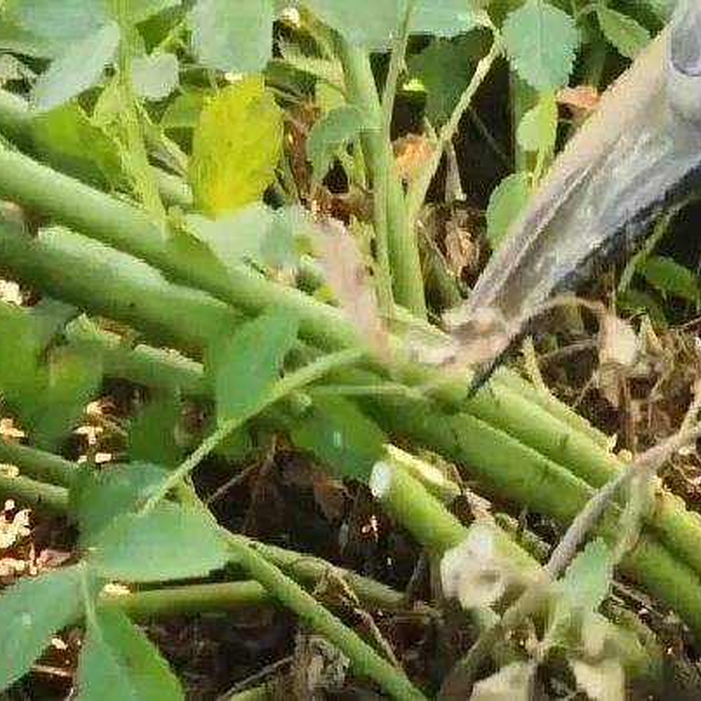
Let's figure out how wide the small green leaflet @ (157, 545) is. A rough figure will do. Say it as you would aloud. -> one centimetre
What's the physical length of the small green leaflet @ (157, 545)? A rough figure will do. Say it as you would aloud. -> two centimetres
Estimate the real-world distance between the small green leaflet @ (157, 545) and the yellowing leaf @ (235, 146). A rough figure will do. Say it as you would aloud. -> eight centimetres
